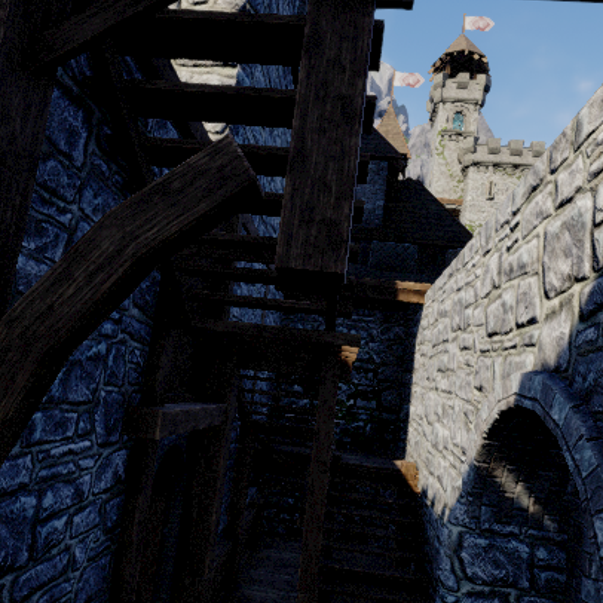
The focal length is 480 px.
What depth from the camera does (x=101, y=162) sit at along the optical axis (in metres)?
3.43

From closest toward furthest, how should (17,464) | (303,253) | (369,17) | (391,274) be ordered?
(303,253)
(369,17)
(17,464)
(391,274)

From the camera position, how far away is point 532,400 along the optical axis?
3718mm

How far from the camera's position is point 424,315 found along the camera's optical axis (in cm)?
1041

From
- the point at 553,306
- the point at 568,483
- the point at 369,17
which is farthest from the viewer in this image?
the point at 568,483

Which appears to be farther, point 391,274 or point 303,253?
point 391,274

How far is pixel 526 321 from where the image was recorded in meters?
4.32

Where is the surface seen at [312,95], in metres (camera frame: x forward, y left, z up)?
(1.75, -0.04, 0.74)

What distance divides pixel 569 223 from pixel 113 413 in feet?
13.0

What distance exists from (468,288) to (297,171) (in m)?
5.51

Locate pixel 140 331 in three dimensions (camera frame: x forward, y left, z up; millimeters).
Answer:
(4281, 1443, -282)

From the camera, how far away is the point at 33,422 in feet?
9.51

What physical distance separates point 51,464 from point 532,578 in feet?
16.3

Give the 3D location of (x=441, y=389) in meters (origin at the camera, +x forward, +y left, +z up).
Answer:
(7.64, -2.29, -1.45)

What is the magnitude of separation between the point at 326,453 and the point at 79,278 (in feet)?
16.2

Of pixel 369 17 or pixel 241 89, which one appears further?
pixel 241 89

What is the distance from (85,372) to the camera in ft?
11.3

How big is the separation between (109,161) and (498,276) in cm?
412

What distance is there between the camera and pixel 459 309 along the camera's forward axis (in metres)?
7.06

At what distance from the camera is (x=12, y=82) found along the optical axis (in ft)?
6.55

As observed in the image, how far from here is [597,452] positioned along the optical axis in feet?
8.98

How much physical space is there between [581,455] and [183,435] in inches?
184

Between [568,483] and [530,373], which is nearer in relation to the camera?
[530,373]
